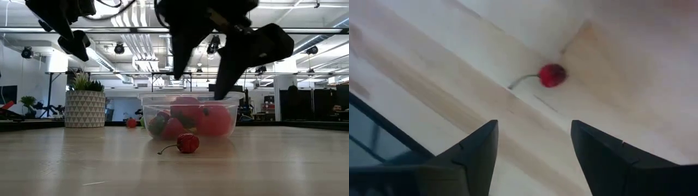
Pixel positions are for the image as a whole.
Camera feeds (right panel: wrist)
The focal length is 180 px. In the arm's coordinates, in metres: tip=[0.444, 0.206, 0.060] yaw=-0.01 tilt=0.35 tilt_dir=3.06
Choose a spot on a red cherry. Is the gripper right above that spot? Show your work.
Red cherry: at (552, 75)
Spot straight below the gripper: (557, 98)
Error right in the image ≈ -0.002 m
Error up in the image ≈ 0.023 m
Image right, in the arm's axes = (cos(yaw), sin(yaw)) = (cos(-0.01), sin(-0.01)) = (1.000, -0.010)
Image up, in the arm's axes = (-sin(yaw), cos(yaw)) = (0.010, 1.000)
Move = error right · image right + error up · image up = -0.002 · (1.000, -0.010) + 0.023 · (0.010, 1.000) = (-0.002, 0.023) m
Target = tip + move = (0.444, 0.206) + (-0.002, 0.023) = (0.442, 0.229) m
Length of the move = √((-0.002)² + 0.023²) = 0.023 m
Lined up (within 0.02 m)? 0.023 ≥ 0.02, so no
